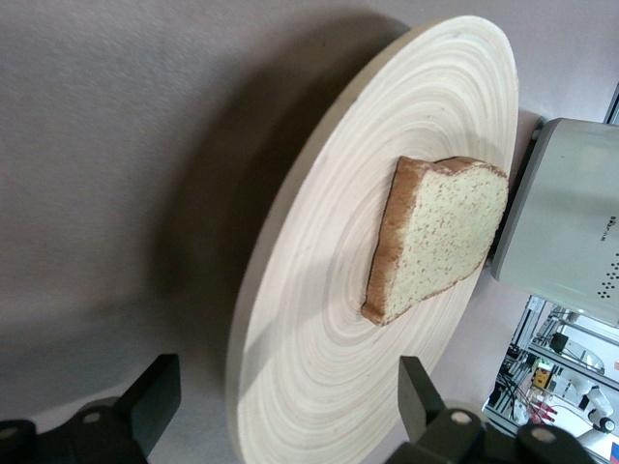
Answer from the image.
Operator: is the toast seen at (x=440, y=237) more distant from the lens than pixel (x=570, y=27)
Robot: Nope.
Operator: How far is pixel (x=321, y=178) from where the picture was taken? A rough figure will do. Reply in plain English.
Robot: The z-distance from the camera to pixel (x=321, y=178) is 138mm.
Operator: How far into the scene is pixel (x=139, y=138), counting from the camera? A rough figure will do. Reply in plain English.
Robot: Relative to the camera, pixel (x=139, y=138) sits at a depth of 124mm.
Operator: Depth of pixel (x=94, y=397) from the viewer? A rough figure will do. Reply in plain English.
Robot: Looking through the camera, pixel (x=94, y=397) is about 144mm away.
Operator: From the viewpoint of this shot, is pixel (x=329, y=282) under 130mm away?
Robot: Nope.
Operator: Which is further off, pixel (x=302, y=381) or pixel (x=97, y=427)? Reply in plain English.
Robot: Comparing how far pixel (x=302, y=381) and pixel (x=97, y=427) are from the camera, the farther is pixel (x=302, y=381).
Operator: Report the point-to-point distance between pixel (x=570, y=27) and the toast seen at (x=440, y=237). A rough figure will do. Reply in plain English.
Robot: Taking depth into account, pixel (x=570, y=27) and the toast seen at (x=440, y=237) are 403mm apart.
